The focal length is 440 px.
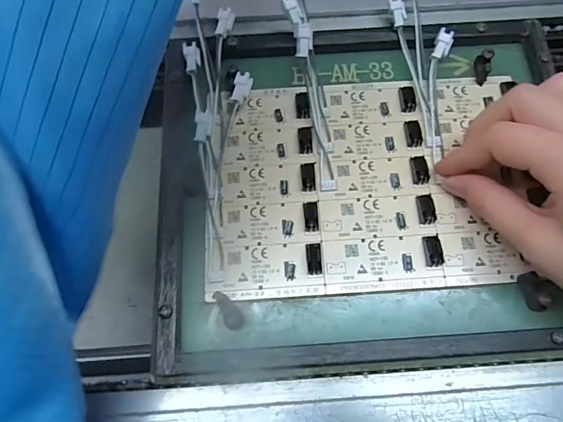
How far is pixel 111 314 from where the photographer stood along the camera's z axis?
0.333 m

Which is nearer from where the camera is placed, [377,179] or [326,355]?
[326,355]

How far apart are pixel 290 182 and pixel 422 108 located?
0.308ft

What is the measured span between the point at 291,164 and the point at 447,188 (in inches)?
3.61

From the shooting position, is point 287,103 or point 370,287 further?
point 287,103

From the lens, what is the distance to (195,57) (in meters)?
0.271

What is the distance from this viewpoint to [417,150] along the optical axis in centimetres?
25.8

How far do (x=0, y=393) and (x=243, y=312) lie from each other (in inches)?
4.33

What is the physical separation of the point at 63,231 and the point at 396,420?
0.550 ft

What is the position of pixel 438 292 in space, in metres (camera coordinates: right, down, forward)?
(0.086, 0.044, 0.234)

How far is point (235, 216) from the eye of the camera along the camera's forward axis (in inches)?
9.94

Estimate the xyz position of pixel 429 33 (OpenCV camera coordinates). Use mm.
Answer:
(96, -115, 274)

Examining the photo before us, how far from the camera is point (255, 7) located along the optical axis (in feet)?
1.030

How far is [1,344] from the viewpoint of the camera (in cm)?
14.4

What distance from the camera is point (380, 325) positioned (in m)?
0.230

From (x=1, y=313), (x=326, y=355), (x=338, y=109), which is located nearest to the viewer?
(x=1, y=313)

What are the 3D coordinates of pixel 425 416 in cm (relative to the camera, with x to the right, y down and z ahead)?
(6.8, 9.8, 20.7)

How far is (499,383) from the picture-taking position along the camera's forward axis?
213 mm

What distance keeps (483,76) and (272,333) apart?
0.204 meters

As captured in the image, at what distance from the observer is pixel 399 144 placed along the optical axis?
26.1cm

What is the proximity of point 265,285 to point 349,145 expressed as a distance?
3.84 inches

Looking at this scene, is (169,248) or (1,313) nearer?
(1,313)

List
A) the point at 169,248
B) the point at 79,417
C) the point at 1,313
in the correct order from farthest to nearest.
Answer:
1. the point at 169,248
2. the point at 79,417
3. the point at 1,313
